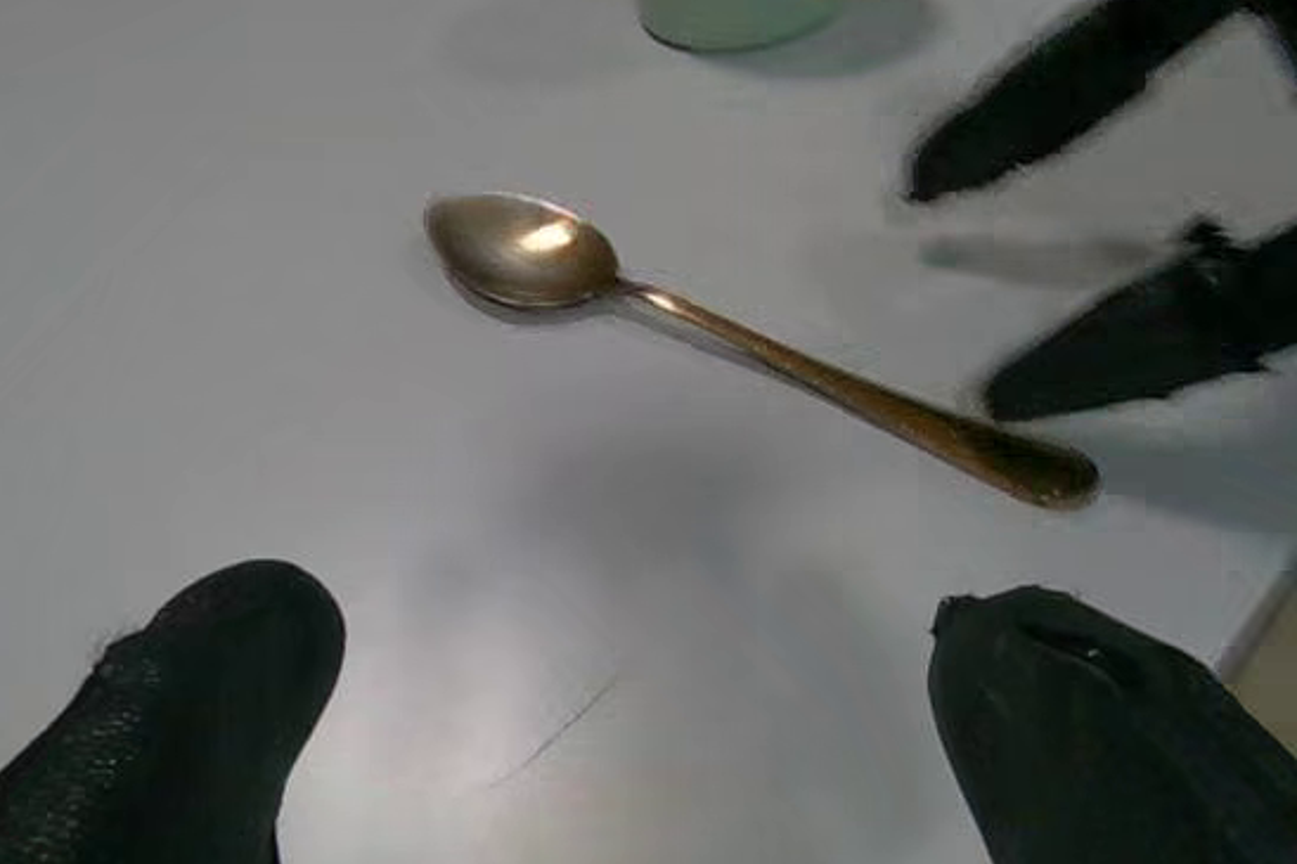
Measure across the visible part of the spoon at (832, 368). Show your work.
Physical span ≈ 18.2 cm
Opposite edges: (427, 216), (1094, 466)
Apparent span = √((1094 - 427)² + (466 - 216)²) = 712 px
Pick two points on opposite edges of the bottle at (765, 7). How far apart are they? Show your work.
Physical span ≈ 6.6 cm
Opposite edges: (640, 7), (836, 7)
Apparent span = 836 - 640 = 196 px
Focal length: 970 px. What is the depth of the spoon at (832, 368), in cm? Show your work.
Depth = focal length × physical span / apparent span = 970 × 18.2 / 712 = 24.8 cm
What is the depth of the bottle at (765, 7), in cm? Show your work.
Depth = focal length × physical span / apparent span = 970 × 6.6 / 196 = 32.7 cm
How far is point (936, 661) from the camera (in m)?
0.098
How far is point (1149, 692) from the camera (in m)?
0.071
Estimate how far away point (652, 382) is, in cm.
23.7
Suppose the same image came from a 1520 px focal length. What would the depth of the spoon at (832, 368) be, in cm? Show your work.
Depth = focal length × physical span / apparent span = 1520 × 18.2 / 712 = 38.9 cm
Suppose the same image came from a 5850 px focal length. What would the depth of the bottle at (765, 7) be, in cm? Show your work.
Depth = focal length × physical span / apparent span = 5850 × 6.6 / 196 = 197.0 cm
